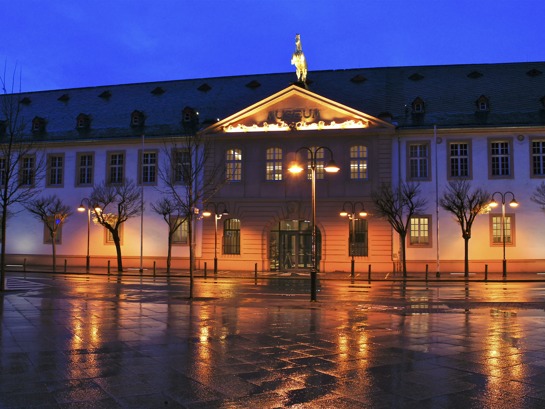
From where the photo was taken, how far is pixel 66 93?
1920 inches

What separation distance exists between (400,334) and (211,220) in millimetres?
27325

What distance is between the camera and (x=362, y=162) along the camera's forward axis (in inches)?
1407

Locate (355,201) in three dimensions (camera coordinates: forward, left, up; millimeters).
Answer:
(35179, -5546, 216)

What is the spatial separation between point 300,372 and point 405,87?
3547 centimetres

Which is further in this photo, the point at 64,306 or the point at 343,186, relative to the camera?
the point at 343,186

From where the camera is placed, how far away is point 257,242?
36.4 m

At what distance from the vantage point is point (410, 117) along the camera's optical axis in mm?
36344

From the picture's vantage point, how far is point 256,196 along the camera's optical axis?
36706mm

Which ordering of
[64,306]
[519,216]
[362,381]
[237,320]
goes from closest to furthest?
[362,381], [237,320], [64,306], [519,216]

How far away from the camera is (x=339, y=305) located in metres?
16.6

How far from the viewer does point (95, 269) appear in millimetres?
36385

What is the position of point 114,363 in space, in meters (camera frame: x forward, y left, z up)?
(8.05, 2.40, -2.43)

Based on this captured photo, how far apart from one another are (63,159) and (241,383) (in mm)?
38057

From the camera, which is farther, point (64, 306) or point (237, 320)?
point (64, 306)

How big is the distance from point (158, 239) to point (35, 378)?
104 feet

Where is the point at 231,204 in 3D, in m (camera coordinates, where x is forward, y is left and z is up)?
(36.98, 2.91, 0.01)

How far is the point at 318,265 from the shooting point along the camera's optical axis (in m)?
35.8

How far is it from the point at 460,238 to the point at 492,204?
15.0 feet

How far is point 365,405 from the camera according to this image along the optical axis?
608 centimetres

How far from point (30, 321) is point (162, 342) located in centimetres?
431

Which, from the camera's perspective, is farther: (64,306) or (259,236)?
(259,236)

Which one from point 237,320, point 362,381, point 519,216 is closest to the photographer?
point 362,381
